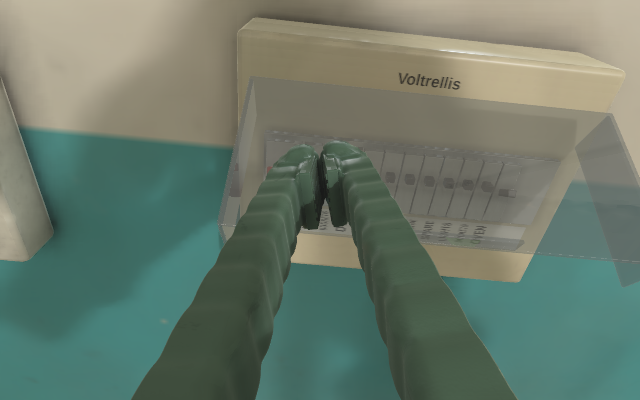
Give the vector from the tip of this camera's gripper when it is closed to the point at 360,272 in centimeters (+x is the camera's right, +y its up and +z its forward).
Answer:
(5.5, -11.4, 30.4)

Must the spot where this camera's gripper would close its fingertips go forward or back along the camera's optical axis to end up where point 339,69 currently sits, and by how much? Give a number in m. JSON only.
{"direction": "forward", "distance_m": 0.084}

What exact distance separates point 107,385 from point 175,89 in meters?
0.586

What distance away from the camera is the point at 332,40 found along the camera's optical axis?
1.009 ft

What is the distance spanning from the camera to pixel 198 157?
447mm

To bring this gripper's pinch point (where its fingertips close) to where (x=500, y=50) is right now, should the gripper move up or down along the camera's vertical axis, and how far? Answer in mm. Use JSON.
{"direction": "up", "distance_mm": 117}

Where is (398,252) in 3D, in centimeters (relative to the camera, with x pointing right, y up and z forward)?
(2.4, -1.6, 11.9)

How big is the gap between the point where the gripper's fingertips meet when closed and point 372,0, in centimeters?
21.4

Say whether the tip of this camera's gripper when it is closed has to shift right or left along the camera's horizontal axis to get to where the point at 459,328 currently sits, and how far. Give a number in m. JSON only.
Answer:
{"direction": "right", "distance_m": 0.030}

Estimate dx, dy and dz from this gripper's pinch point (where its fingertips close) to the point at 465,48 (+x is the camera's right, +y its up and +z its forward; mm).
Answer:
(122, 115, 95)

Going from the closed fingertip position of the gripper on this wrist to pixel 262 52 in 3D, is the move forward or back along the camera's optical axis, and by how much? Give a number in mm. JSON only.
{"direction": "forward", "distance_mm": 78}

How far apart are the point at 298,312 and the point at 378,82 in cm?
38.2

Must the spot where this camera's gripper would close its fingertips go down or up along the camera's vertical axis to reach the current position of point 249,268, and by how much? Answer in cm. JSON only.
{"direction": "down", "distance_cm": 3.5}

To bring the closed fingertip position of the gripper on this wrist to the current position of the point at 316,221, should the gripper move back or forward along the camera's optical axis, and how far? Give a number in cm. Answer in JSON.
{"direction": "back", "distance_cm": 2.8}

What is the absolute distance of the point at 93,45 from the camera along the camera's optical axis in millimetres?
383

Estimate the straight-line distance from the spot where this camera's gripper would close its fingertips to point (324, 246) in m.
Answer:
0.195

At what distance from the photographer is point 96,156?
0.449m

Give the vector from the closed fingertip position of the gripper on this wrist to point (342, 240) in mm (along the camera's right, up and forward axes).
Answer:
(23, -57, 180)

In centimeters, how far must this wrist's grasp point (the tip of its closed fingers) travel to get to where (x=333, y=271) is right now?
32.4

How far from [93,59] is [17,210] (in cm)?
19.6
